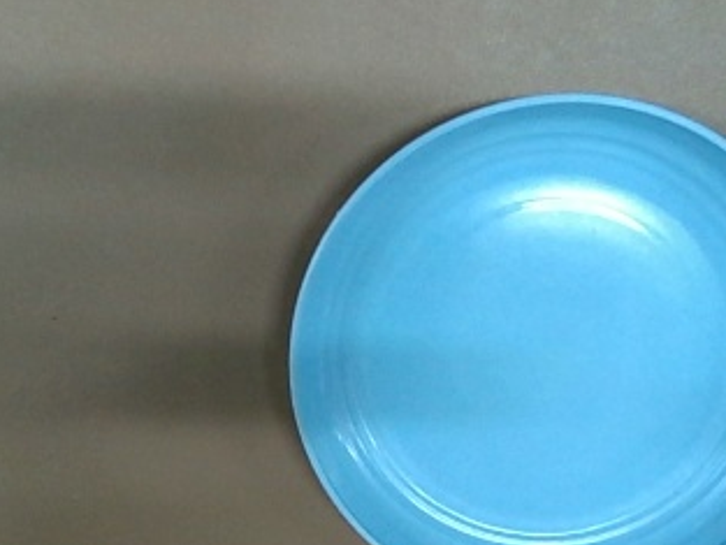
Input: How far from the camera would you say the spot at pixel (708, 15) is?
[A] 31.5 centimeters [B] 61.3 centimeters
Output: [A] 31.5 centimeters
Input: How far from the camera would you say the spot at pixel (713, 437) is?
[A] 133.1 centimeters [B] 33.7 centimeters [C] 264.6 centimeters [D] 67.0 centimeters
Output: [B] 33.7 centimeters
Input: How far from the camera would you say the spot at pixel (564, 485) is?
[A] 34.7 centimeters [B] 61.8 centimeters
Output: [A] 34.7 centimeters
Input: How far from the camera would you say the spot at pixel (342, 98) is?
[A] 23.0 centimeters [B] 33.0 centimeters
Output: [B] 33.0 centimeters
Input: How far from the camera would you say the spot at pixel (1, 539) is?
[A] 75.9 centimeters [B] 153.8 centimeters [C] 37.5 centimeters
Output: [C] 37.5 centimeters
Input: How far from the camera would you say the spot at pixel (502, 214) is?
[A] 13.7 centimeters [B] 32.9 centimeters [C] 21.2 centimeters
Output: [B] 32.9 centimeters
